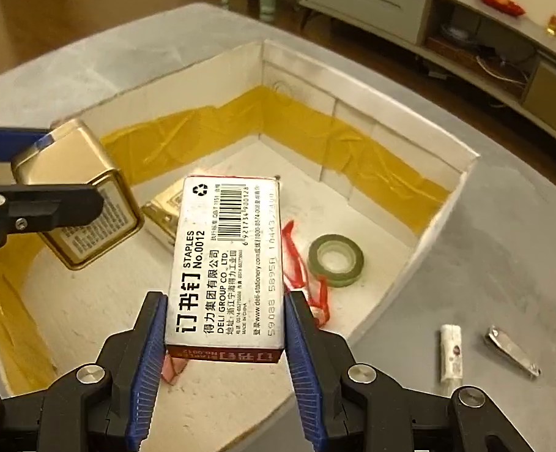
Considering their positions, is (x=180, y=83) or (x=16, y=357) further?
(x=180, y=83)

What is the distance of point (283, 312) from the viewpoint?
0.12 meters

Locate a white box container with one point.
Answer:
[446,190]

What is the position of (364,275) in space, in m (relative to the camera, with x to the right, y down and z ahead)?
(0.075, 0.042, 0.317)

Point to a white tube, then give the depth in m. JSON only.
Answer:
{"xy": [451, 350], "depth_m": 0.267}

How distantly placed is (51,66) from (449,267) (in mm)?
655

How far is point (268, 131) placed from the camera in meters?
0.39

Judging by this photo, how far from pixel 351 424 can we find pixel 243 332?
1.96 inches

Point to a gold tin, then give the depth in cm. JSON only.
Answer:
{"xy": [74, 159], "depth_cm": 14.9}

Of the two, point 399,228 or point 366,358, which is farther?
point 399,228

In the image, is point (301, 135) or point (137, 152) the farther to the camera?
point (301, 135)

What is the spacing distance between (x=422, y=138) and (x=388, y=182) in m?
0.06

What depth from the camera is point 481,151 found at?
18.05 inches

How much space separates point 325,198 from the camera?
0.37 meters

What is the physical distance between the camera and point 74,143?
0.15 metres

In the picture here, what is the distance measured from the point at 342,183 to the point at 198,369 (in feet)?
0.70

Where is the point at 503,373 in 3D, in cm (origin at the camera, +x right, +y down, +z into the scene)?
(19.8, 12.6, 26.5)

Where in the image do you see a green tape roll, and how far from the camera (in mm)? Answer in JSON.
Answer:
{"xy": [337, 260], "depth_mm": 320}

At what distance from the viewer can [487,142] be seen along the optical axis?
47.7cm

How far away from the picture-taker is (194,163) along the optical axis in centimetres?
35.7

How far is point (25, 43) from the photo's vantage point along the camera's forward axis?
164.9cm
